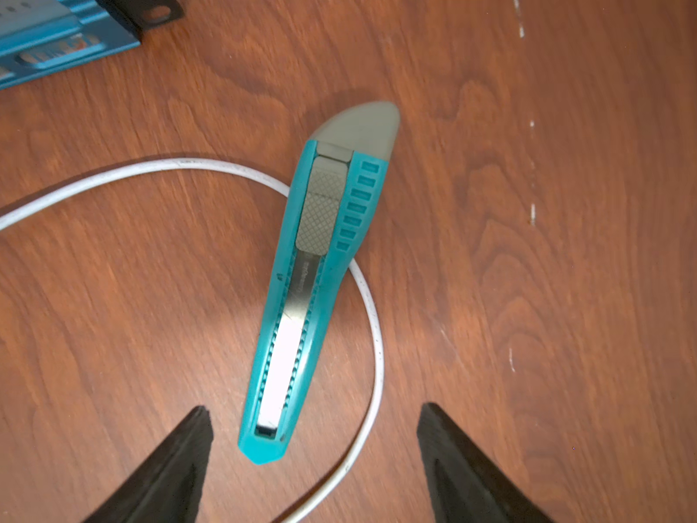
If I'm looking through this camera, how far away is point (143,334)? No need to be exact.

I'd estimate 5 in.

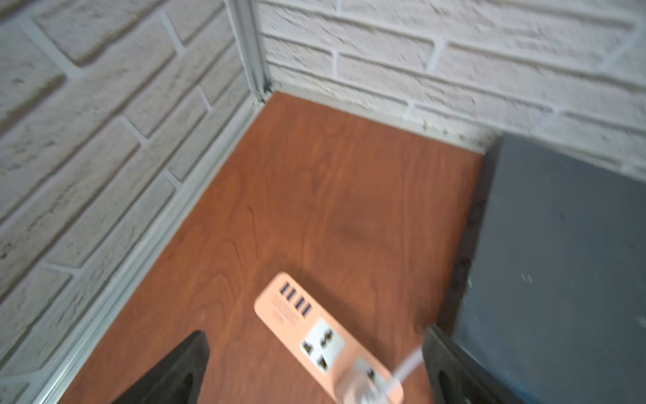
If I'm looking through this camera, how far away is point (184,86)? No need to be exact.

I'd estimate 13 in.

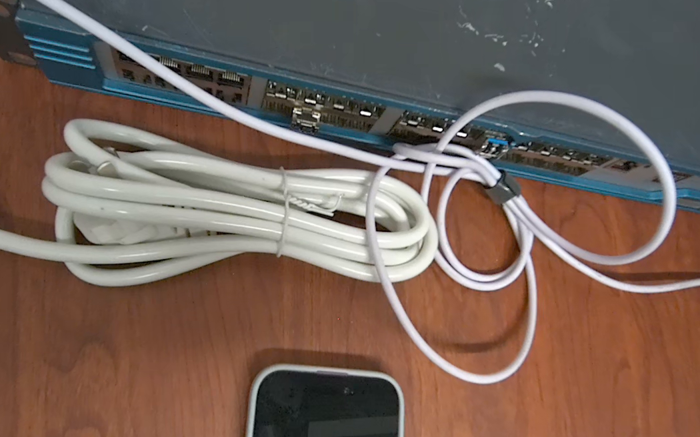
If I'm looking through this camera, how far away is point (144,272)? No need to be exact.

I'd estimate 8 in.

